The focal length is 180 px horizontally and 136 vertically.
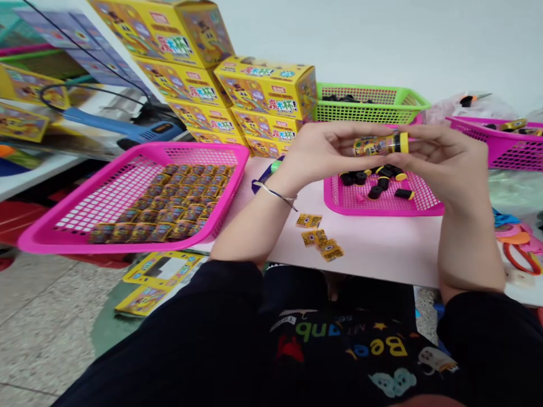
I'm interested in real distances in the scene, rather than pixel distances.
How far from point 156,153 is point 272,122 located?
0.317 meters

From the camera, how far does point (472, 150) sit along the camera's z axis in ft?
0.387

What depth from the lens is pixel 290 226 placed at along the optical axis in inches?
16.43

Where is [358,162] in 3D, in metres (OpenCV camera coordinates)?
(0.087, -0.057, 0.170)

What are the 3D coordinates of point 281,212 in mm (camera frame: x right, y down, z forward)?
(15, 16, 261)

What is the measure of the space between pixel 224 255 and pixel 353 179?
0.355 m

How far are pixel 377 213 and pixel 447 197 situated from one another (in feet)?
0.500

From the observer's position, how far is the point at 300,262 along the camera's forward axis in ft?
1.186

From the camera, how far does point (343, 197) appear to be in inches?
16.78

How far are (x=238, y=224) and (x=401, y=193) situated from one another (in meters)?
0.383

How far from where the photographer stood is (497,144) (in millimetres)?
201

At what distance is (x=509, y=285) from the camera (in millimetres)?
209

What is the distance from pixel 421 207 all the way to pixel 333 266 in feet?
0.915

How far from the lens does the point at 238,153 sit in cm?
50.6

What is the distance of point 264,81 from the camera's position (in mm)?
355

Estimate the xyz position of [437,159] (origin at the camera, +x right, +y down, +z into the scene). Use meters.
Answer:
(0.186, -0.069, 0.158)

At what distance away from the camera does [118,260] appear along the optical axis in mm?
1420

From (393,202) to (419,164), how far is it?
0.288 m
